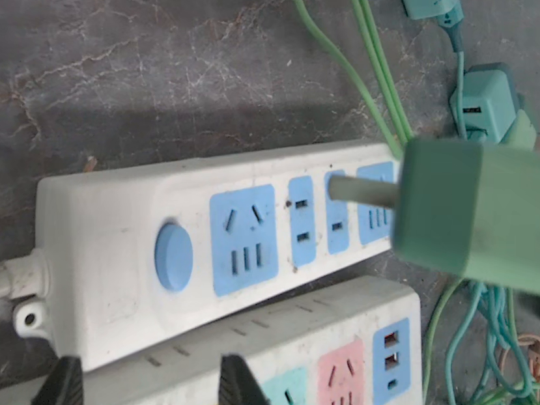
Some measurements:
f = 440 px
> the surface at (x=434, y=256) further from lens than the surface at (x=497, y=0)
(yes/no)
no
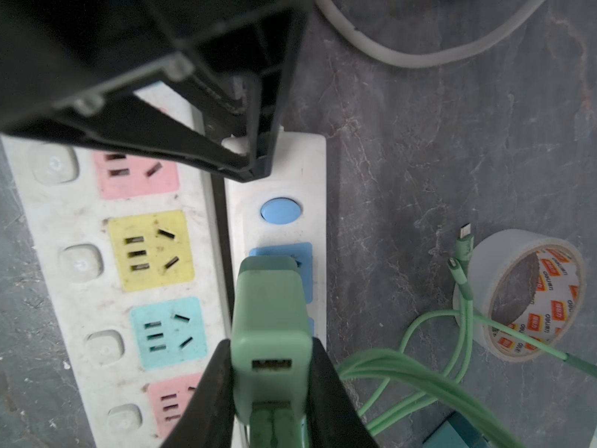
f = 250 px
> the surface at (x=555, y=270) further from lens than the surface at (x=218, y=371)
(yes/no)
yes
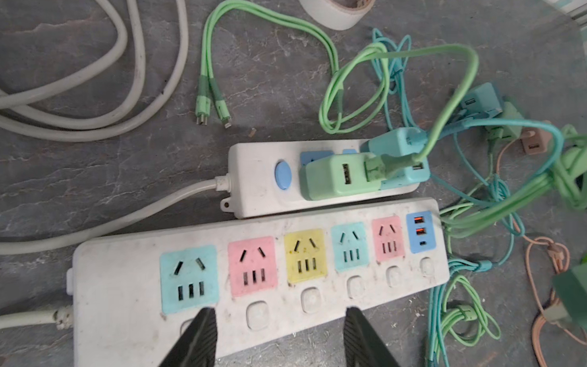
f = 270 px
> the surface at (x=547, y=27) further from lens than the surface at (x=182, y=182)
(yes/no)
yes
